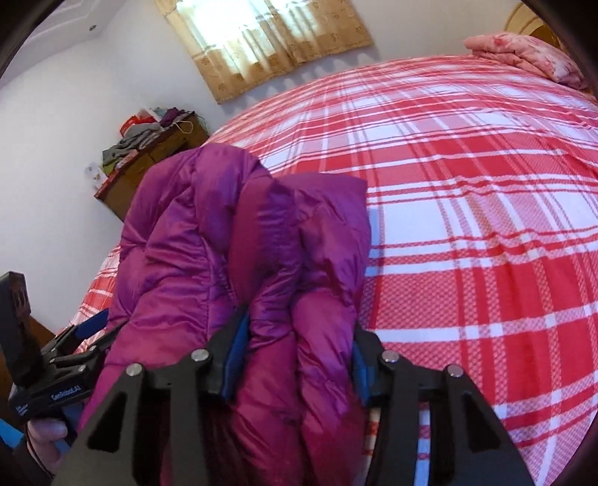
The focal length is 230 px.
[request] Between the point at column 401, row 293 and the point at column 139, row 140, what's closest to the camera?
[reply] The point at column 401, row 293 is the nearer one.
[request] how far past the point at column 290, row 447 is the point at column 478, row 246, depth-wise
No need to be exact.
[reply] 0.04 m farther.
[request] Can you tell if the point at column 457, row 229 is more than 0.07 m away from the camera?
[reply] yes
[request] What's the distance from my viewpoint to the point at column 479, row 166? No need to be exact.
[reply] It's 0.15 m away.
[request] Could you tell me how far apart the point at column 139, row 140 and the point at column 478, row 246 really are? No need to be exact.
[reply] The distance is about 2.21 m.
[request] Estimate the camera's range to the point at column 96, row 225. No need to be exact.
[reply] 1.48 m from the camera.
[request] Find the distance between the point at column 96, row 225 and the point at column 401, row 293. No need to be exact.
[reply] Roughly 2.27 m.
